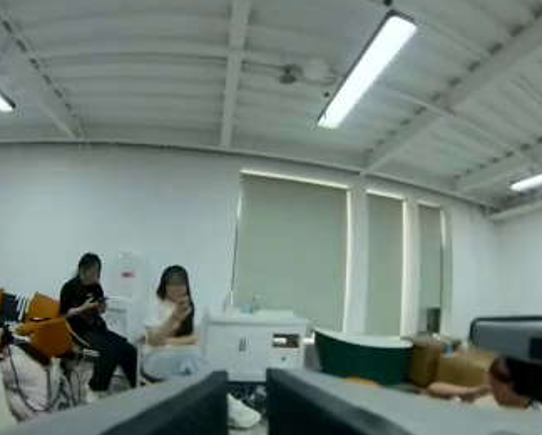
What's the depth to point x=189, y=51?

It's roughly 65 in from the lens.

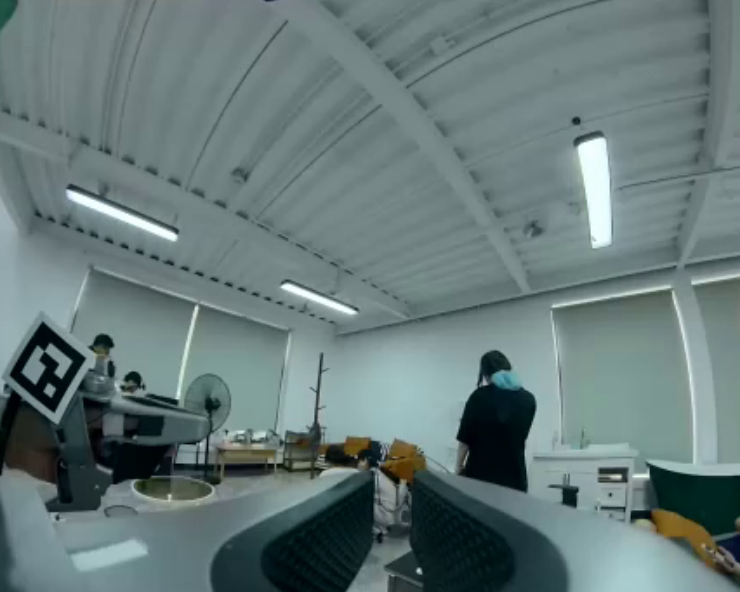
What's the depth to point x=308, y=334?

It's roughly 196 in from the lens.

